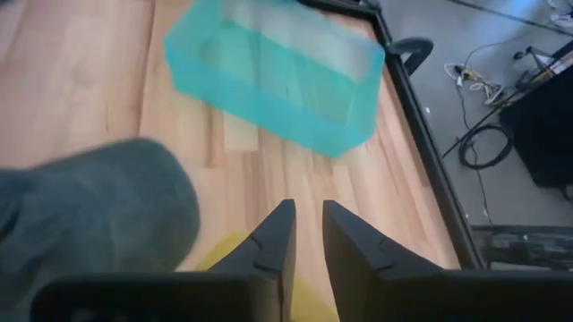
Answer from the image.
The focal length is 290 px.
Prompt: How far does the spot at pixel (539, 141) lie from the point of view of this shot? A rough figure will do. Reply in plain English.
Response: The z-distance from the camera to the spot at pixel (539, 141) is 1.87 metres.

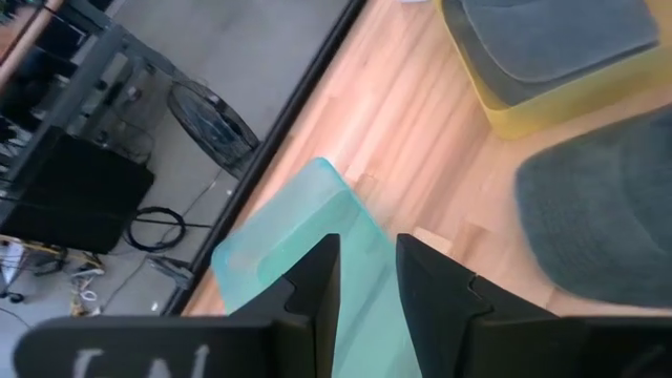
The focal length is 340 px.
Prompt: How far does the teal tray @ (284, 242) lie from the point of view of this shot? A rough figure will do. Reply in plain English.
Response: The z-distance from the camera to the teal tray @ (284, 242) is 0.45 metres.

